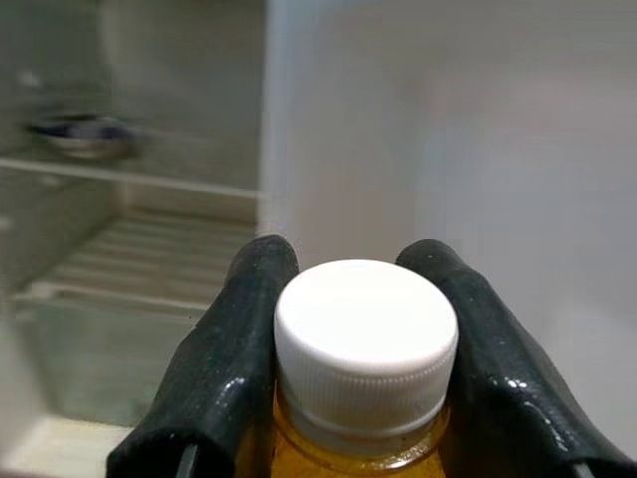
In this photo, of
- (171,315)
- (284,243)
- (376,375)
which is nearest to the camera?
(376,375)

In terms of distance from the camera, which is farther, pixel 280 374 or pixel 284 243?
pixel 284 243

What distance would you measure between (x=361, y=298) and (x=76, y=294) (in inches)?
21.86

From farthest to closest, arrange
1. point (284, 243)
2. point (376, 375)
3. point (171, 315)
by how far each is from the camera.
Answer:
point (171, 315) → point (284, 243) → point (376, 375)

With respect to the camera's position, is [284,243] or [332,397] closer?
[332,397]

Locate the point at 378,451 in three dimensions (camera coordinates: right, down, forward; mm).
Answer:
(9, 33, 62)

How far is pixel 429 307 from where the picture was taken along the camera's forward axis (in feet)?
0.212

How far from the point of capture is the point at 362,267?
7.3cm

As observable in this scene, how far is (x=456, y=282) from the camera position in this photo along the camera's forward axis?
7.4 centimetres

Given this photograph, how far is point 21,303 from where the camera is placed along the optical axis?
0.518 meters

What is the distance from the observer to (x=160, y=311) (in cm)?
51.5

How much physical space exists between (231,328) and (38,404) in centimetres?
68.1

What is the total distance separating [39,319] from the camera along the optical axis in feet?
1.769

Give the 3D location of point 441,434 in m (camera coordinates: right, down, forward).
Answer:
(0.019, 0.032, 0.064)

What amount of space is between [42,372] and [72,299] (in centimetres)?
14.1

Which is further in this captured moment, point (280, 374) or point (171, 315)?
point (171, 315)

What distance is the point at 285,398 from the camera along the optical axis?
0.063m

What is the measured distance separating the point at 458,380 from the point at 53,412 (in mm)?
722

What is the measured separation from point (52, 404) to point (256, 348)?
0.702 m

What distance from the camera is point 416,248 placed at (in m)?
0.094

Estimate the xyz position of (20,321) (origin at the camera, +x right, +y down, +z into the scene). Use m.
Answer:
(-0.384, 0.112, 0.521)

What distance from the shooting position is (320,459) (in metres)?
0.064
